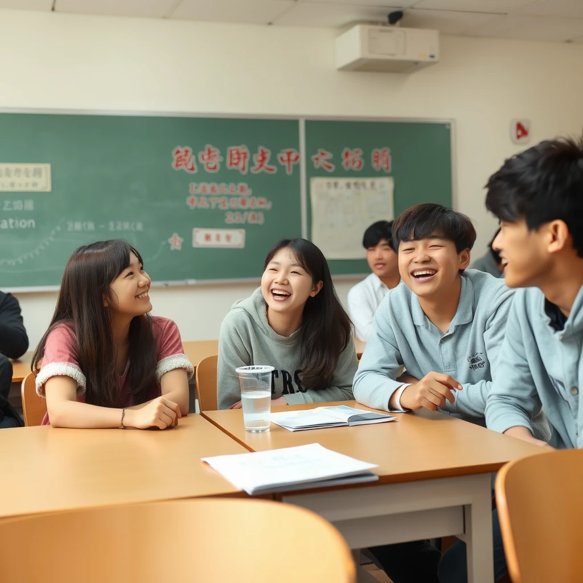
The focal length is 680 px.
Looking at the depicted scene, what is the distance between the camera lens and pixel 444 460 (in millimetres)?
1287

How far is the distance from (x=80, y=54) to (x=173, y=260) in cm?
126

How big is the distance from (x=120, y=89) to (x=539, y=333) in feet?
10.2

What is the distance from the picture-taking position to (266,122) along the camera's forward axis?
417 centimetres

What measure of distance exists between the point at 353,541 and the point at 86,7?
3.42m

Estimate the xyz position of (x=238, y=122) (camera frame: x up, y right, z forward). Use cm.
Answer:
(102, -32, 412)

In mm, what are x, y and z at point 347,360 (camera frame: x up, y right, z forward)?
(-228, 183, 2252)

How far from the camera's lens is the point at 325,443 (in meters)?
1.44

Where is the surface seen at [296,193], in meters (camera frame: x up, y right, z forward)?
(0.61, 0.03, 4.26)

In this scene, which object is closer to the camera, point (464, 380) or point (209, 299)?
point (464, 380)

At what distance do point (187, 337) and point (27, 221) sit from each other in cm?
111

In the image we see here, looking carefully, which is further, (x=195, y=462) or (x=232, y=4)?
(x=232, y=4)

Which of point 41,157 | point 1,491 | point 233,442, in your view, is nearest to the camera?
point 1,491

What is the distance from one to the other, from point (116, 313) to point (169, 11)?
96.9 inches

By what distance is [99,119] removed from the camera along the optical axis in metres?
3.87

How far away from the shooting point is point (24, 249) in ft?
12.4

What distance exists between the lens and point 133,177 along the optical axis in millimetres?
3953

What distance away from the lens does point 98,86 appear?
3855 millimetres

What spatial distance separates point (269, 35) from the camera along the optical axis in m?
4.14

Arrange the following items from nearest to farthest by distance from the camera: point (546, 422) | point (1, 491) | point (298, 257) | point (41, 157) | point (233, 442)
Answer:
point (1, 491)
point (233, 442)
point (546, 422)
point (298, 257)
point (41, 157)

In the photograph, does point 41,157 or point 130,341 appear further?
point 41,157

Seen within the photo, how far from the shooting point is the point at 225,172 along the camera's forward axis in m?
4.12

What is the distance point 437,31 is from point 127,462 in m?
3.64
